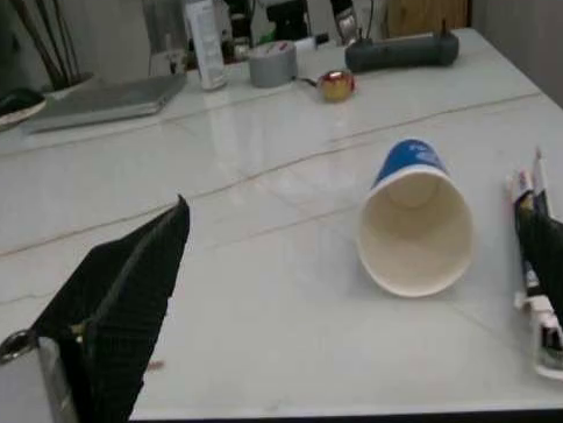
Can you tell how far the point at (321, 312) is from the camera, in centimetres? Estimated at 32.8 centimetres.
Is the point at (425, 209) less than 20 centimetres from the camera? No.
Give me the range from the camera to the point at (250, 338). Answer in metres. Approximately 0.325 metres.
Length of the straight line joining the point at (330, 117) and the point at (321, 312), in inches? It comes to 14.2 inches.
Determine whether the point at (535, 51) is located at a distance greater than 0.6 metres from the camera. Yes.
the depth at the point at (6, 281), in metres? 0.466 metres from the camera.
